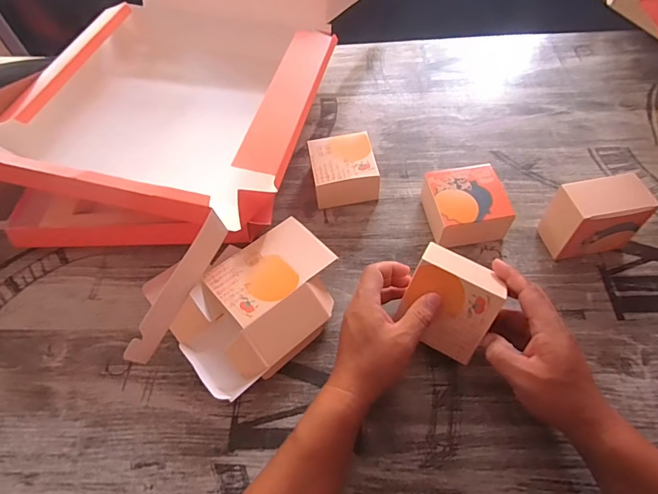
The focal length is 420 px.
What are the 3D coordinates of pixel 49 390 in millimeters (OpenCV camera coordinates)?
(-315, 161, 480)

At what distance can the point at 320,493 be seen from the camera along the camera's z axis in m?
0.351

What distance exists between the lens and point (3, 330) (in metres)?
0.527

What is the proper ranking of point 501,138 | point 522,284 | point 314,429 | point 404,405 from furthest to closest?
point 501,138 > point 404,405 > point 522,284 > point 314,429

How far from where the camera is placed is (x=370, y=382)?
1.235 feet

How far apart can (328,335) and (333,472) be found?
155 mm

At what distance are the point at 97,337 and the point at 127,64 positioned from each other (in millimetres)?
466

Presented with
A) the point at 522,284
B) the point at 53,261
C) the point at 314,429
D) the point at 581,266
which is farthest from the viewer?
the point at 53,261

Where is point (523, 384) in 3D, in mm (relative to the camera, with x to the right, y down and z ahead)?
(165, 115, 366)

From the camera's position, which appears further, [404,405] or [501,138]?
[501,138]

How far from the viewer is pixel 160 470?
1.413 ft

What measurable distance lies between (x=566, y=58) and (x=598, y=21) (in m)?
0.563

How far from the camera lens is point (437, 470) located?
0.414 meters

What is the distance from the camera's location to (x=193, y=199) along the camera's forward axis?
0.441 meters

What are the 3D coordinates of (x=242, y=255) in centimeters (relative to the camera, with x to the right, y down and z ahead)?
(-10.2, 1.0, 49.3)

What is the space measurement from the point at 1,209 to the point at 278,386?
18.81 inches

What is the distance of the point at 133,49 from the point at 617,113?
80.4 centimetres

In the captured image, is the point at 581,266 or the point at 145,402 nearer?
the point at 145,402

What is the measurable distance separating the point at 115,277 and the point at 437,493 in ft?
1.480

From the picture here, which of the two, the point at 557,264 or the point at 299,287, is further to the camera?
the point at 557,264

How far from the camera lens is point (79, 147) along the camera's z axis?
589 millimetres

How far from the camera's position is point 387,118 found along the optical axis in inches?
26.63

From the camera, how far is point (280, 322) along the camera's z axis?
455 mm
